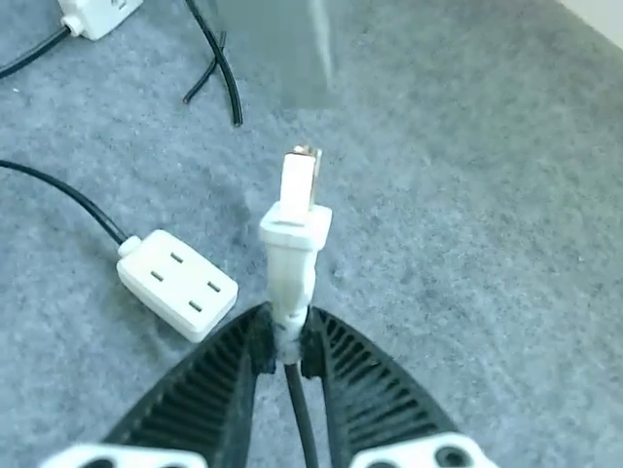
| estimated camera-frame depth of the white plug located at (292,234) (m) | 0.099 |
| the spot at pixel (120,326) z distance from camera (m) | 0.199 |
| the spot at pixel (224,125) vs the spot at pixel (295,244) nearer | spot at pixel (295,244) |
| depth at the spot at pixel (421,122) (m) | 0.294 |
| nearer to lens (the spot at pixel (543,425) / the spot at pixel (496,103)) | spot at pixel (543,425) |
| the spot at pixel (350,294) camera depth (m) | 0.228 |
